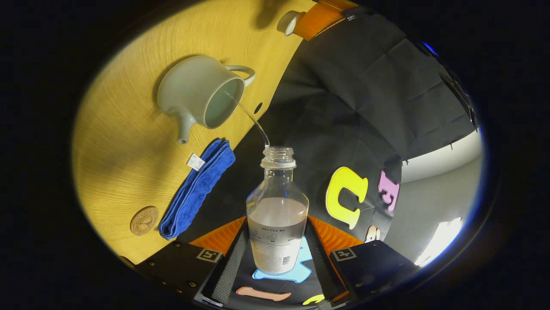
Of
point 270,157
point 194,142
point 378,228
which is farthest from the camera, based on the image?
point 378,228

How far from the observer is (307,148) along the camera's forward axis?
0.641m

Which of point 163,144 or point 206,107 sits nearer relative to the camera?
point 206,107

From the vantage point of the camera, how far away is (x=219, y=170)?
384 mm

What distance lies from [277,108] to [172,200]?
0.597 m

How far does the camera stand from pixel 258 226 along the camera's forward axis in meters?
0.094

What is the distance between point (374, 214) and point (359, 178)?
325 mm

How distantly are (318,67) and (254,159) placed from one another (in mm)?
642

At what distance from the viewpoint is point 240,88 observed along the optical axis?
0.365 ft

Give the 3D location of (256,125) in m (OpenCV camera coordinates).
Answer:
(-0.096, -0.177, 0.625)

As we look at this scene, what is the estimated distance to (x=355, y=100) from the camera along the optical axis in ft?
2.022

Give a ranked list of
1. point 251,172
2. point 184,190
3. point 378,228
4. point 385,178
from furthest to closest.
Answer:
point 385,178, point 378,228, point 251,172, point 184,190

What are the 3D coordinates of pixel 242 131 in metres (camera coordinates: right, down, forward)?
(-0.136, -0.121, 0.529)

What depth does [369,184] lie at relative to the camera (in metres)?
0.692

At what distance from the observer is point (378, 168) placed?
0.737 metres

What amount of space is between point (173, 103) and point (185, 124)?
0.080 ft

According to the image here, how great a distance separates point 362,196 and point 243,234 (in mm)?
759

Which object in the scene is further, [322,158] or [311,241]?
[322,158]

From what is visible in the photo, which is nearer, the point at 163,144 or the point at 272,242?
the point at 272,242

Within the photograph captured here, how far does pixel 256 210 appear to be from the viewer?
9.9 cm

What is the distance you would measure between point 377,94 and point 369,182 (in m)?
0.632

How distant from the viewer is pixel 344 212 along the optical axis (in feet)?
1.884

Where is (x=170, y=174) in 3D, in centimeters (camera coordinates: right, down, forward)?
(-18.6, 3.1, 18.7)
